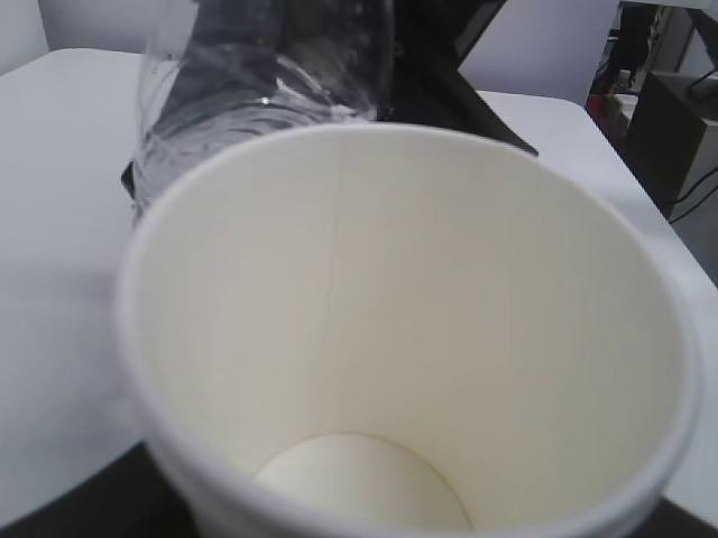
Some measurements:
how far away is the point at <83, 192> from the camera in this shot
Give it in centimeters. No need to be exact.
About 37 cm.

depth check: the point at <558, 96> beyond the point at <70, 81>? Yes or no?
Yes.

How far back from the lens is the point at <104, 135>, in centimeters? No need to be exact.
About 45 cm.

Which is at a greater distance from the camera, the point at <109, 482> or the point at <9, 45>?
The point at <9, 45>.

What's the z-distance of the point at <31, 365> from the camera, in centimeters? No need to be exact.
About 25 cm.

